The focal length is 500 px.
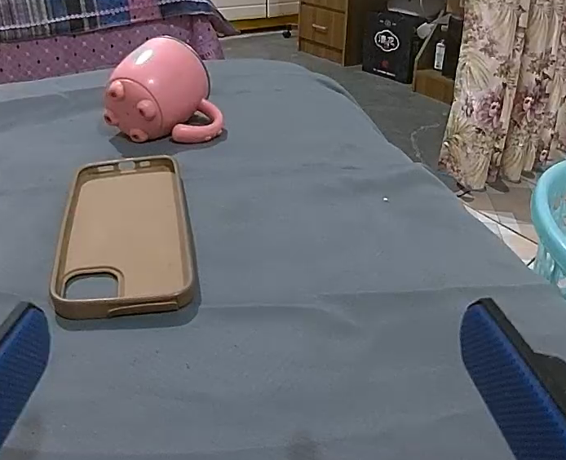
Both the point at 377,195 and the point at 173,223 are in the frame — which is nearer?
the point at 173,223

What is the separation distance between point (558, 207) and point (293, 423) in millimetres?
312

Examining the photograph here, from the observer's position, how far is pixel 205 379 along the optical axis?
211 mm

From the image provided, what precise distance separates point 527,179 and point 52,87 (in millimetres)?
1364

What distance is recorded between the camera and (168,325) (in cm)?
23.6

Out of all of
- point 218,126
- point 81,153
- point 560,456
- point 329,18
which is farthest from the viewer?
point 329,18

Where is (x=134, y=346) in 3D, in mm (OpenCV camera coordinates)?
(-68, 56, 223)

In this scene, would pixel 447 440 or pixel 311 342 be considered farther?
pixel 311 342

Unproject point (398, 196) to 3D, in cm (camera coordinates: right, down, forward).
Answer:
(8.0, -2.2, 34.2)

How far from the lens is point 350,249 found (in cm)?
29.1

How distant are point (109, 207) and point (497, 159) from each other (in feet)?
3.93

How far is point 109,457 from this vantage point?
0.569 feet

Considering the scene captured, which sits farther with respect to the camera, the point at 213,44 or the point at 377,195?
the point at 213,44

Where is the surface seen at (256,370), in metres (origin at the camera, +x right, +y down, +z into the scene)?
(-0.011, 0.062, 0.217)

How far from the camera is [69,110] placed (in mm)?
439

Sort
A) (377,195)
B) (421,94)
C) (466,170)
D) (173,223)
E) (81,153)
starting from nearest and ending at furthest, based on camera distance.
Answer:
(173,223)
(377,195)
(81,153)
(466,170)
(421,94)

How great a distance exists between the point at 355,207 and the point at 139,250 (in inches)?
5.57

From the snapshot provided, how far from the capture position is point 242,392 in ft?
0.68

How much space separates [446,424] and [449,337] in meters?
0.05

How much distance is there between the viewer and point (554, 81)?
3.995ft

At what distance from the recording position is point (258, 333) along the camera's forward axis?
236 mm

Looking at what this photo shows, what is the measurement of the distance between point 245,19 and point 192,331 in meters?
3.02

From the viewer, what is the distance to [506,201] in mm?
1305
